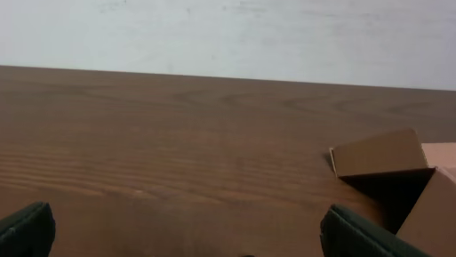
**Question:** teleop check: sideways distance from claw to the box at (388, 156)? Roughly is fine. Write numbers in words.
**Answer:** Twenty centimetres to the right

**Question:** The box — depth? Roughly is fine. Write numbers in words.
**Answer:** Twenty-eight centimetres

